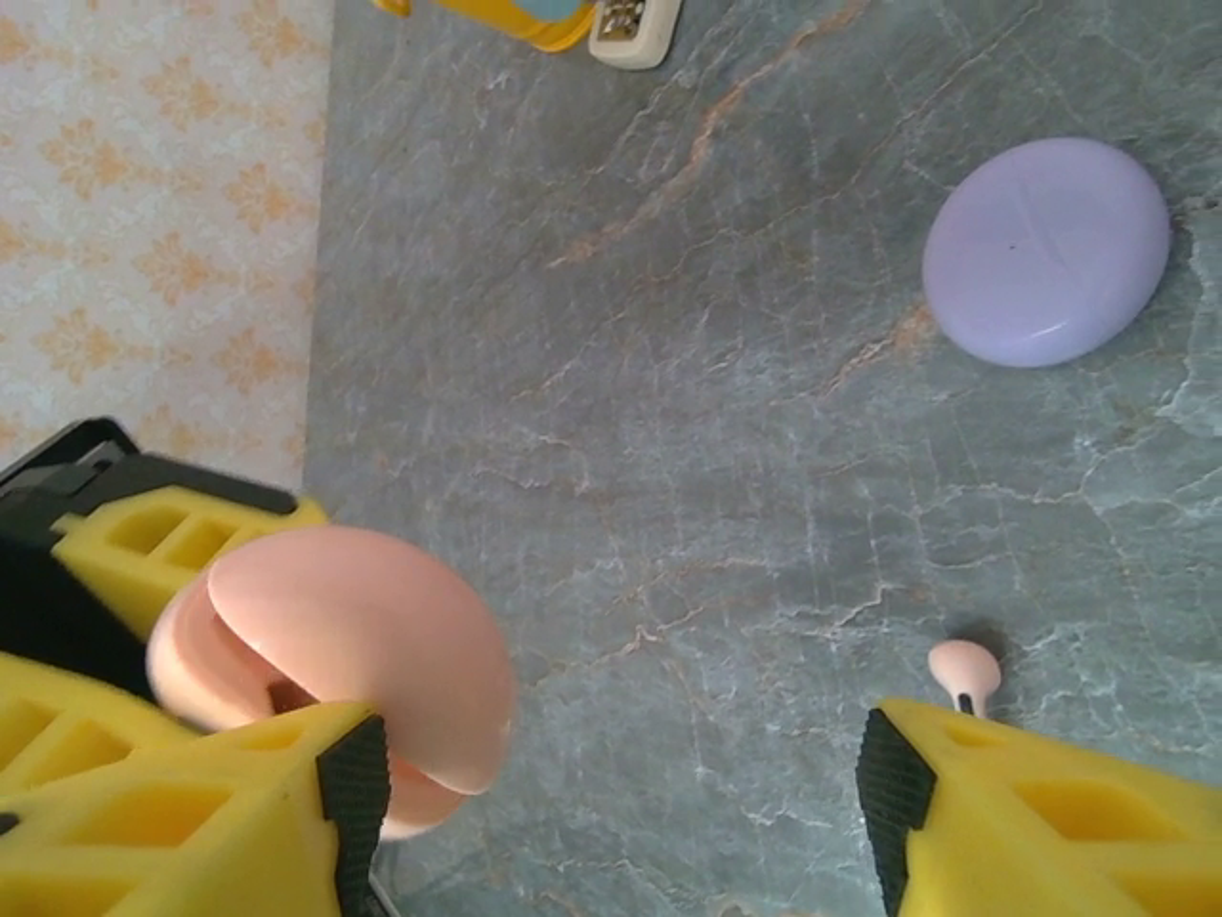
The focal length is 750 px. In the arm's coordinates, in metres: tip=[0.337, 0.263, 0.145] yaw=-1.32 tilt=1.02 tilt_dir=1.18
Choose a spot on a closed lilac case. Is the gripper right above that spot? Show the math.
Closed lilac case: pixel (1047, 251)
Going straight down, the gripper lands at: (1059, 634)
Offset right in the image ≈ 0.011 m
Offset up in the image ≈ 0.082 m
Image right, in the arm's axes = (cos(yaw), sin(yaw)) = (cos(-1.32), sin(-1.32)) = (0.248, -0.969)
Image up, in the arm's axes = (-sin(yaw), cos(yaw)) = (0.969, 0.248)
Move = offset right · image right + offset up · image up = 0.011 · (0.248, -0.969) + 0.082 · (0.969, 0.248) = (0.082, 0.010) m
Goal = tip + move = (0.337, 0.263) + (0.082, 0.010) = (0.419, 0.273) m
Length of the move = √(0.082² + 0.010²) = 0.083 m
Lined up (within 0.02 m)? 0.083 ≥ 0.02, so no
